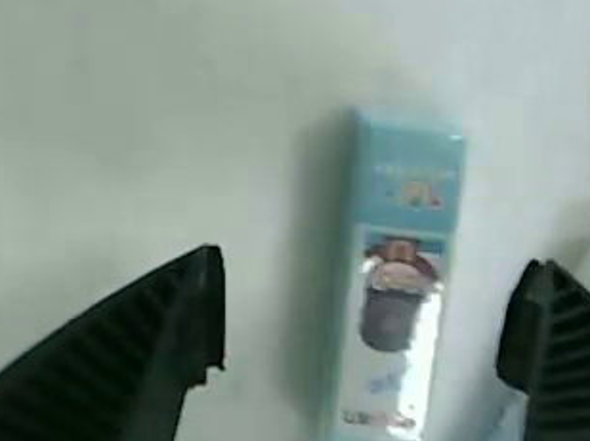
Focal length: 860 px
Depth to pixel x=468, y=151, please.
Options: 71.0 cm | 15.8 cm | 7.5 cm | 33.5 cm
15.8 cm
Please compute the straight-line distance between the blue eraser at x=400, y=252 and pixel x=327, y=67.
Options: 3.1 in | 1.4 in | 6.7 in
1.4 in
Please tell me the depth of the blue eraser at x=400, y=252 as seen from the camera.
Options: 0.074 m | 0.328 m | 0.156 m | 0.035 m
0.156 m
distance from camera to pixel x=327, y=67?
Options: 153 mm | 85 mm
153 mm
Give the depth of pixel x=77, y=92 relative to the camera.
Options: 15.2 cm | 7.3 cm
15.2 cm
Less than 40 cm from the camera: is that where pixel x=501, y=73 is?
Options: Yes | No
Yes
